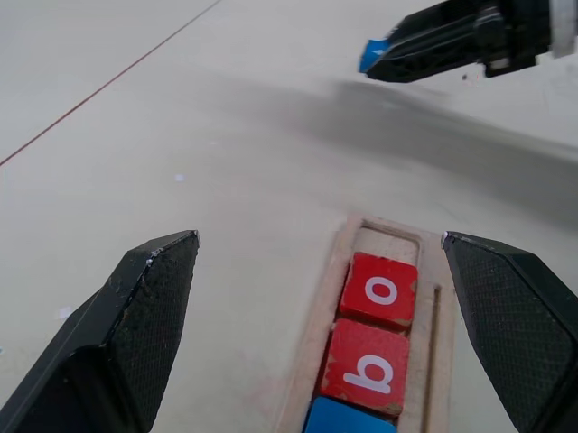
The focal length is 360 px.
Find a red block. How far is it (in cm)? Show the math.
Location: (366, 367)
Endpoints: (328, 355), (404, 377)
Apparent span = √((404 − 328)² + (377 − 355)²) = 79 px
True span ≈ 3.0 cm
Depth = focal length × true span ÷ apparent span = 360 × 3.0 ÷ 79 = 13.7 cm
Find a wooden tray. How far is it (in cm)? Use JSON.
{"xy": [370, 234], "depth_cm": 19.1}
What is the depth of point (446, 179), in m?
0.222
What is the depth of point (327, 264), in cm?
18.0
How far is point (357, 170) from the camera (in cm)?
22.2
